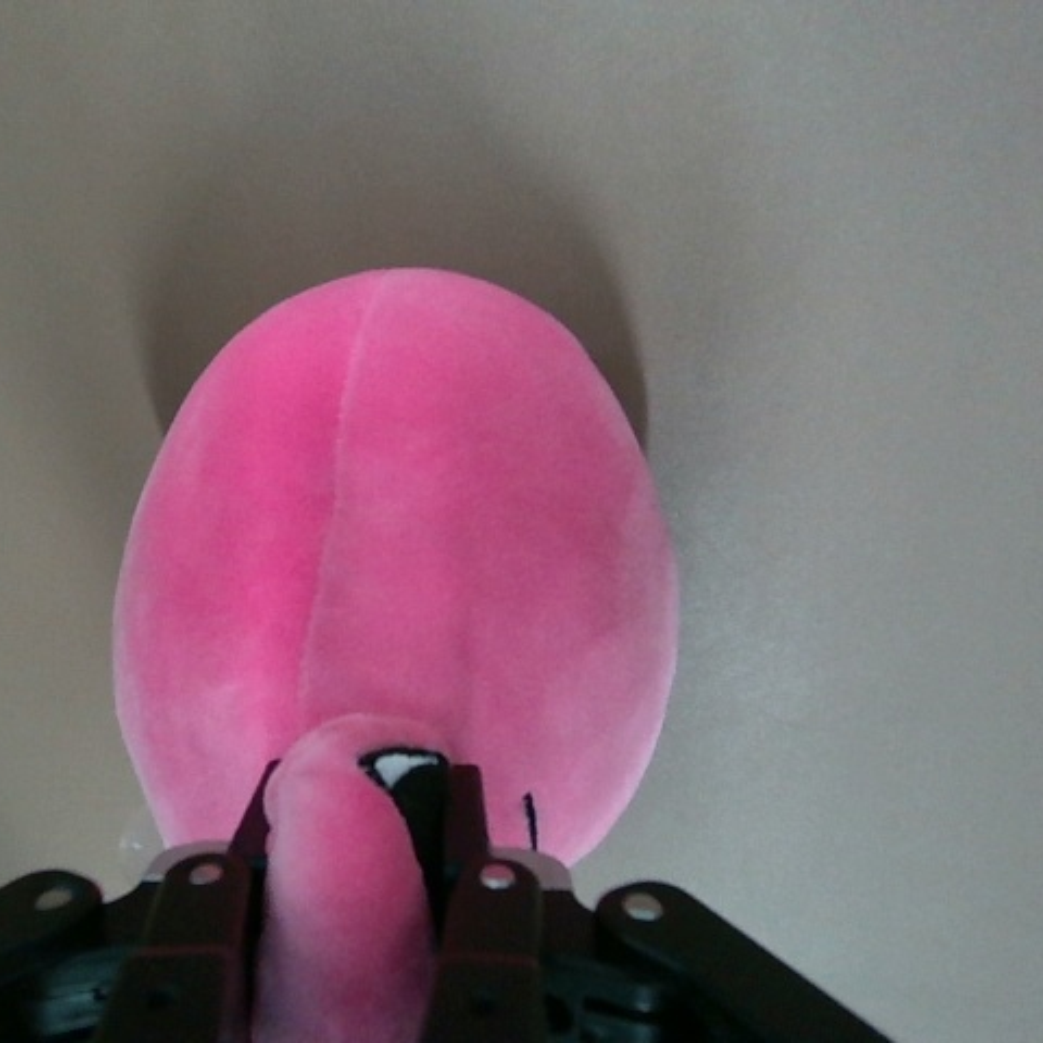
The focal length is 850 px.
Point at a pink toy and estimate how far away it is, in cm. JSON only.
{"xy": [400, 537], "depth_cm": 15.3}
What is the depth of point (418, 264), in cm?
23.3
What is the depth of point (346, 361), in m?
0.166
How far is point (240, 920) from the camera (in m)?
0.111
